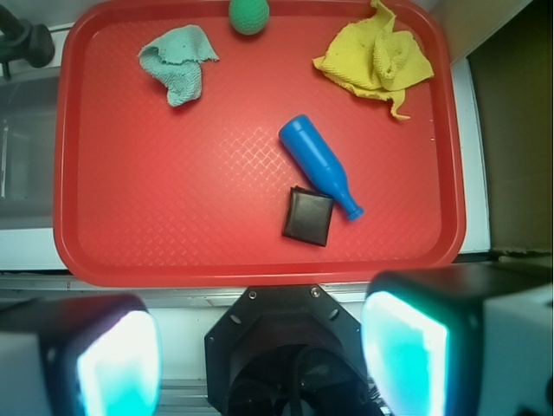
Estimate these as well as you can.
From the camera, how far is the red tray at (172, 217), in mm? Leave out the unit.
282
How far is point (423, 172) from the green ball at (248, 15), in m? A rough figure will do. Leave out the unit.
0.24
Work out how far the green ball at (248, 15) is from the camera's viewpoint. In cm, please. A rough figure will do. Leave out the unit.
27
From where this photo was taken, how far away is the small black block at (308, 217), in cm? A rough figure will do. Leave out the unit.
27
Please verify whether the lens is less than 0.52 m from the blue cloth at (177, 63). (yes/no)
yes
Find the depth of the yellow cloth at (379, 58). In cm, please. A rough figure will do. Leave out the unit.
27
